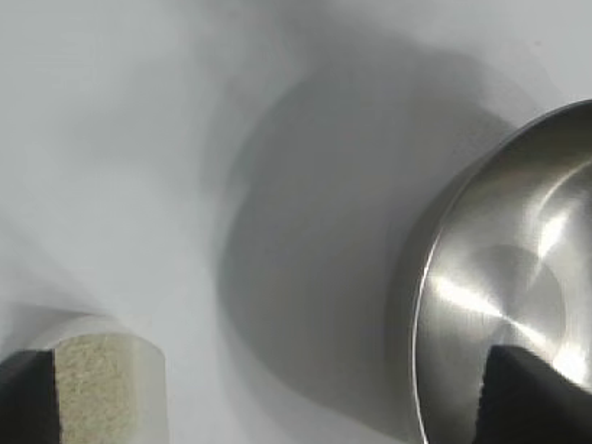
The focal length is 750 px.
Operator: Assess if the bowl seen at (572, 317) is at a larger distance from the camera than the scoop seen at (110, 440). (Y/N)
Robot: Y
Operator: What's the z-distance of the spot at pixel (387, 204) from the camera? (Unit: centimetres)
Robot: 38.5 centimetres
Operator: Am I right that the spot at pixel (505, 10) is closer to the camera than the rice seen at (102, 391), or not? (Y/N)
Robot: N
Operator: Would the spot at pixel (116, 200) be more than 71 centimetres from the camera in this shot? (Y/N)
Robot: N
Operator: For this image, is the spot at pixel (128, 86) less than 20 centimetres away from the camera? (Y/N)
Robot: N
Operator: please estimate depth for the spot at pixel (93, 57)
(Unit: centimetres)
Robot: 33.7 centimetres
